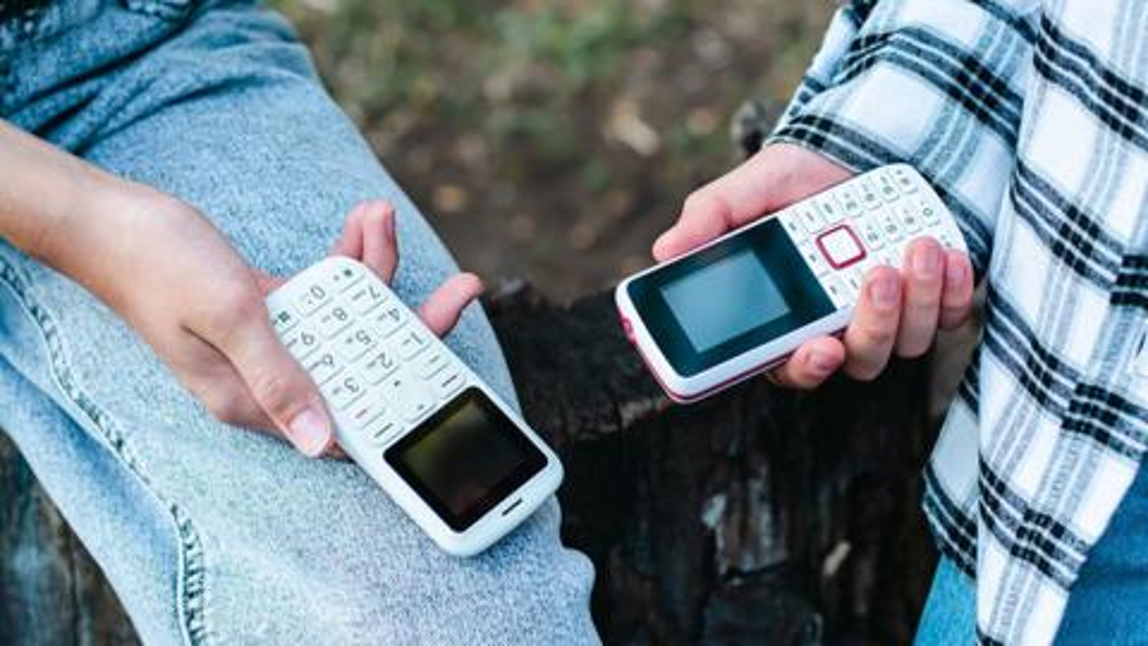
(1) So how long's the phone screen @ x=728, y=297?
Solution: Roughly 5.6 cm.
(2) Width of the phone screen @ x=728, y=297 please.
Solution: 3.6 cm, roughly.
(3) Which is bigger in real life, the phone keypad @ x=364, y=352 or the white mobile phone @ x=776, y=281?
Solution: Larger one: the white mobile phone.
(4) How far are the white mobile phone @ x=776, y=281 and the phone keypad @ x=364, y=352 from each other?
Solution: I get 13.6 cm.
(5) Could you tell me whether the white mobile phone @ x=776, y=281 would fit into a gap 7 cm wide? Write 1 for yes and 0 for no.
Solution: 1
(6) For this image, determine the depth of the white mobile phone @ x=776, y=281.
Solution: I'd say 79.8 cm.
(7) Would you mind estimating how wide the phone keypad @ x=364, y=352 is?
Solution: Somewhere near 3.8 cm.
